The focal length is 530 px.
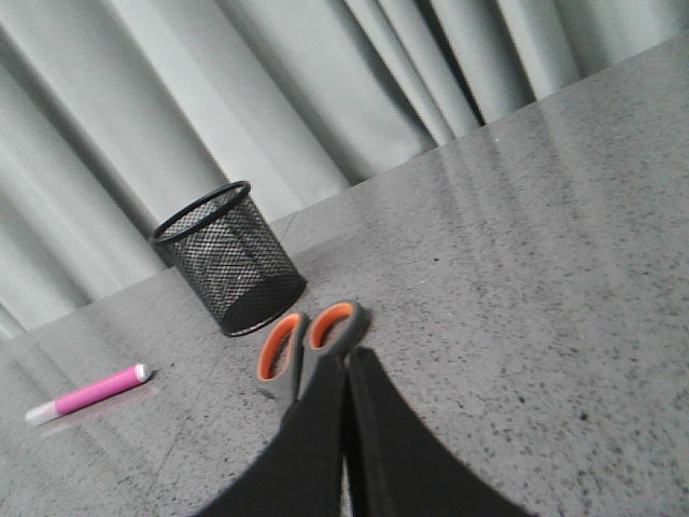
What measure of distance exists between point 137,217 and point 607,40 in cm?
60.5

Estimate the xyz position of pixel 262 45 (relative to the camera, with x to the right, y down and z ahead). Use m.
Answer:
(-0.099, -0.230, 0.606)

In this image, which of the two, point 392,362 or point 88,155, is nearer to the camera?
point 392,362

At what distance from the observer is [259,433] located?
0.29 metres

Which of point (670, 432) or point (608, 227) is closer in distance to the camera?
point (670, 432)

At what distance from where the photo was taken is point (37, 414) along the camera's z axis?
461mm

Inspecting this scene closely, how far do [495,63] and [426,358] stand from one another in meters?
0.41

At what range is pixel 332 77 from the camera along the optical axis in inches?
24.04

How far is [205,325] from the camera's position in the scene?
0.47 meters

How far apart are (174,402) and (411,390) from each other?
19.5 centimetres

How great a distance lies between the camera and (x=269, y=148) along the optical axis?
614 mm

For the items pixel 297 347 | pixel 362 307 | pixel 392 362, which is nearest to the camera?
pixel 392 362

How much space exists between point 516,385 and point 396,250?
7.48 inches

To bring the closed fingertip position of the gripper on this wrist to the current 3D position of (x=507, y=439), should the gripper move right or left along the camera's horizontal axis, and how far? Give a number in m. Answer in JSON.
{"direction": "right", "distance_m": 0.062}

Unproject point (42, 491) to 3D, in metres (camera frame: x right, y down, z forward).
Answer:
(-0.207, 0.165, 0.359)

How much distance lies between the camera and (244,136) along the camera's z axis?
2.007 ft

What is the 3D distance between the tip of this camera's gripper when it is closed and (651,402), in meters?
0.13

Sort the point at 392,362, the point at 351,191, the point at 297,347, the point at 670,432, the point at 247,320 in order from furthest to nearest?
the point at 351,191, the point at 247,320, the point at 297,347, the point at 392,362, the point at 670,432

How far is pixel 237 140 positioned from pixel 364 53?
0.578ft

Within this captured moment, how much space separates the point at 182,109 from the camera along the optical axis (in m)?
0.63

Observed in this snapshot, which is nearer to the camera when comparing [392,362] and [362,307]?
[392,362]

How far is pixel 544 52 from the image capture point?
1.803 feet

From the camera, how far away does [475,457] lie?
209mm

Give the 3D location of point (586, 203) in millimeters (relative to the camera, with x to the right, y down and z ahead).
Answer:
(146, -27, 327)

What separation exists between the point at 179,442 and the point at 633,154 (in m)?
0.34

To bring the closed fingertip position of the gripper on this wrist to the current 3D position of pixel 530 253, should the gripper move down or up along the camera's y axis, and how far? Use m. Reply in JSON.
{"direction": "up", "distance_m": 0.028}

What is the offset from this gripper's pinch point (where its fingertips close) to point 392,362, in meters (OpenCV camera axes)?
(0.023, 0.031, 0.170)
